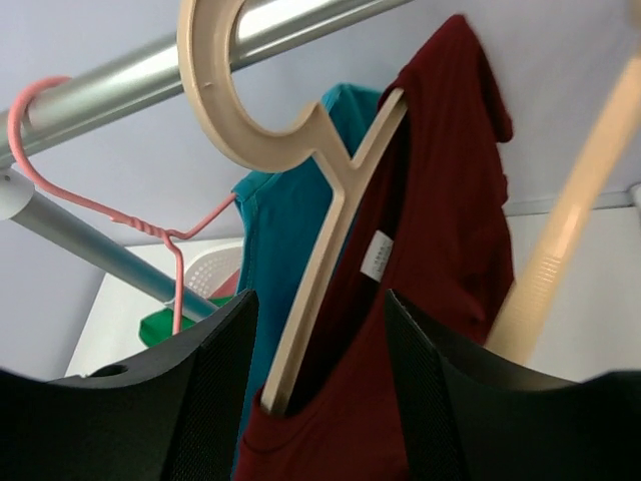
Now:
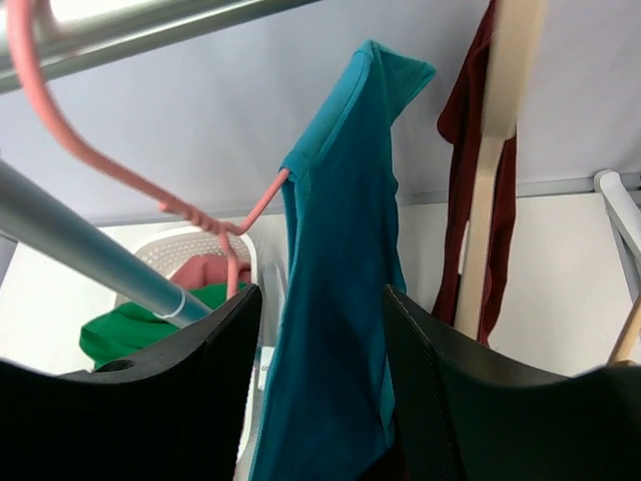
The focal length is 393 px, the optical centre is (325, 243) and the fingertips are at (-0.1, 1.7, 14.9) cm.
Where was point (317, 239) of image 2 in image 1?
[274, 246]
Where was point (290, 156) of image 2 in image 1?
[240, 183]
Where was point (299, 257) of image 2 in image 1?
[251, 263]
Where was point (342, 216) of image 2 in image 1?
[305, 229]
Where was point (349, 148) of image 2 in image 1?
[306, 174]
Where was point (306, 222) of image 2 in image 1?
[255, 233]
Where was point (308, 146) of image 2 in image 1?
[257, 175]
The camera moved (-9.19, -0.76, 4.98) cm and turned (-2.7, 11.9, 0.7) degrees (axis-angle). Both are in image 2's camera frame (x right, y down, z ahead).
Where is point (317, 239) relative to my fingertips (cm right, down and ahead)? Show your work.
Match in image 1: (274, 246)
Lens distortion: small
Without the rotation = (274, 246) rotated by (2.7, -11.9, -0.7) degrees = (187, 228)
Disparity in x = 187 - 317 = -130 px
Pixels from centre = 187 - 325 = -138 px
Depth = (focal length * move right - pixels from centre * move ahead) / disparity = (393 * (-9.19) - (-138) * 4.98) / (-130) = (-3611.67 - (-687.24)) / (-130) = -2924.43 / (-130) = 22.5 cm
Right of the camera = (x - centre x) * depth / focal length = (317 - 325) * 22.5 / 393 = -0.5 cm
Down from the camera = (y - centre y) * depth / focal length = (239 - 243) * 22.5 / 393 = -0.2 cm
Offset = (right, down, depth) - fingertips = (-0.5, -0.2, 22.5) - (-0.1, 1.7, 14.9) = (-0.4, -1.9, 7.6) cm
Between the fingers? no
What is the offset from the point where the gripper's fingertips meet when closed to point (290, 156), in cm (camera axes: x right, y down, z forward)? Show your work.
Match in image 1: (240, 183)
Lens distortion: small
Without the rotation = (240, 183) rotated by (2.7, -11.9, -0.7) degrees = (147, 160)
Disparity in x = 147 - 290 = -143 px
Pixels from centre = 147 - 325 = -178 px
Depth = (focal length * move right - pixels from centre * move ahead) / disparity = (393 * (-9.19) - (-178) * 4.98) / (-143) = (-3611.67 - (-886.44)) / (-143) = -2725.23 / (-143) = 19.1 cm
Right of the camera = (x - centre x) * depth / focal length = (290 - 325) * 19.1 / 393 = -1.7 cm
Down from the camera = (y - centre y) * depth / focal length = (156 - 243) * 19.1 / 393 = -4.2 cm
Offset = (right, down, depth) - fingertips = (-1.7, -4.2, 19.1) - (-0.1, 1.7, 14.9) = (-1.6, -5.9, 4.2) cm
Between the fingers? no
